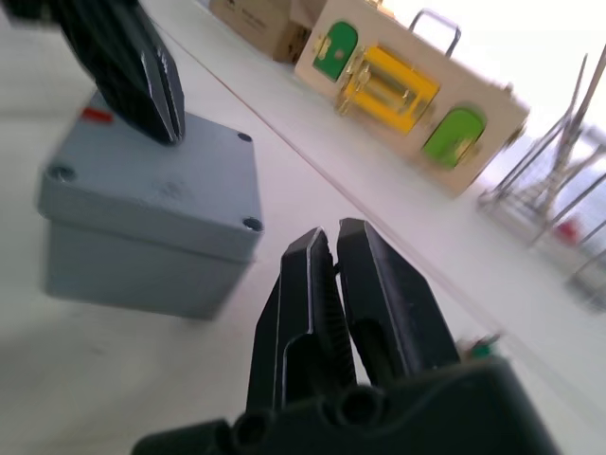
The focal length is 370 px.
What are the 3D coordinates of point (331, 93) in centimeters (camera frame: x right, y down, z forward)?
(3.8, -16.9, 47.5)

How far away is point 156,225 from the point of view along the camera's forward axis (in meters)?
0.11

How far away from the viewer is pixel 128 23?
137mm

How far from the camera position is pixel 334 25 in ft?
1.52

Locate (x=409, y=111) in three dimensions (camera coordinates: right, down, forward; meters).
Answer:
(0.127, -0.135, 0.440)

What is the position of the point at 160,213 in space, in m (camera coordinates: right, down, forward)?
(-0.043, -0.003, 0.112)

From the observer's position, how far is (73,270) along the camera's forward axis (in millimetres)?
118

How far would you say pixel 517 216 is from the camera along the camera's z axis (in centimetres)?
43.8

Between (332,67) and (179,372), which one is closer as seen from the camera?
(179,372)

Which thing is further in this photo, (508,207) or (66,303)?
(508,207)

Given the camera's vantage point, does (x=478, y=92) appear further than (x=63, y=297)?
Yes

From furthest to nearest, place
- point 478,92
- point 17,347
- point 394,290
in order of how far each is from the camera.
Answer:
point 478,92 > point 17,347 > point 394,290

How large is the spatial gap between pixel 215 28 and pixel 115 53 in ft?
1.15

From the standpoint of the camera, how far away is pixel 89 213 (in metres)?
0.11

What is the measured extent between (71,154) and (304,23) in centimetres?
45.2

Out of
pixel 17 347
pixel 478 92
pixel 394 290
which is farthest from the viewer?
pixel 478 92

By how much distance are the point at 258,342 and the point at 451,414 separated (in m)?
0.04

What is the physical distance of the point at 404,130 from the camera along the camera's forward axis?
442 mm

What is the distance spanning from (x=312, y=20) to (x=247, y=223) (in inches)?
17.55

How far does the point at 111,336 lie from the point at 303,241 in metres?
0.07

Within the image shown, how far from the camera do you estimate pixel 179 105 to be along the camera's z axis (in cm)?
14.4

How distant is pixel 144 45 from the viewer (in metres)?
0.14
